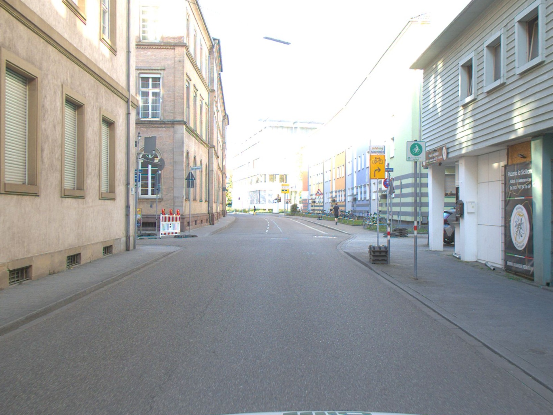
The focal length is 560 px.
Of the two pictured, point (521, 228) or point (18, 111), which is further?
point (521, 228)

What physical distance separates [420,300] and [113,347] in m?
5.40

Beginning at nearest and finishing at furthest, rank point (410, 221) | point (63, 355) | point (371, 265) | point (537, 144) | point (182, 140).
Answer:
point (63, 355) → point (537, 144) → point (371, 265) → point (182, 140) → point (410, 221)

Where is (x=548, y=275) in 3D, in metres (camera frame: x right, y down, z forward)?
(5.64, 1.35, 11.37)

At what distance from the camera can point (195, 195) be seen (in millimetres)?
37364

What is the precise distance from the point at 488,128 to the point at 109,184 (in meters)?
10.9

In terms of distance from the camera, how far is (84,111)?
14.1 m

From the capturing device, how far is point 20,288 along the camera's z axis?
10.7 meters

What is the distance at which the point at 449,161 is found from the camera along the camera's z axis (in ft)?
57.7

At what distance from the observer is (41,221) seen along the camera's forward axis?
37.6 feet

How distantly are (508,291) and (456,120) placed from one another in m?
6.76

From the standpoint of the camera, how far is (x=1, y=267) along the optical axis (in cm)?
971

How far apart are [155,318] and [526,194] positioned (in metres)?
8.71

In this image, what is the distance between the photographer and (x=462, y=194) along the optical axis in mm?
16492

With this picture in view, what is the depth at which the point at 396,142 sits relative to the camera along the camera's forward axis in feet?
125

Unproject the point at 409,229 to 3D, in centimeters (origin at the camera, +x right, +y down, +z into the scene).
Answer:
(785, 121, 3278)

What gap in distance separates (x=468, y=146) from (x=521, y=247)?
3.59 m

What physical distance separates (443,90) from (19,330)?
1424cm

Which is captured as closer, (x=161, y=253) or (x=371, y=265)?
(x=371, y=265)

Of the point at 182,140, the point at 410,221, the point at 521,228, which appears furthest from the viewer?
the point at 410,221

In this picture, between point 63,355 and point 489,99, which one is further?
point 489,99

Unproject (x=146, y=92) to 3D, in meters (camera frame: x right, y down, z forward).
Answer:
(-7.39, -6.22, 32.01)

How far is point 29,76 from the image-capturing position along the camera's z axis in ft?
35.4
